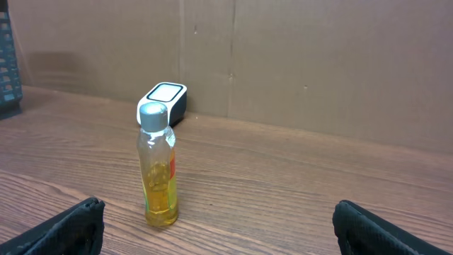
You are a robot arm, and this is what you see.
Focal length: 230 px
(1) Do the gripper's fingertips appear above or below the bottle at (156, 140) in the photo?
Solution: In the photo, the gripper's fingertips are below the bottle at (156, 140).
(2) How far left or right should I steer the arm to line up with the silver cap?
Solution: Estimate: 8.0cm to the left.
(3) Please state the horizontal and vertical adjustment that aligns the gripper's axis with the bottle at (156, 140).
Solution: It's 7.9cm to the left and 5.3cm down.
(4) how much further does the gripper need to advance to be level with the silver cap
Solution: Looks like 16.6cm.
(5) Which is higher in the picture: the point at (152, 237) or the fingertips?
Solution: In the picture, the fingertips appear higher than the point at (152, 237).
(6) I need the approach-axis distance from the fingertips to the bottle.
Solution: 16.0cm ahead.
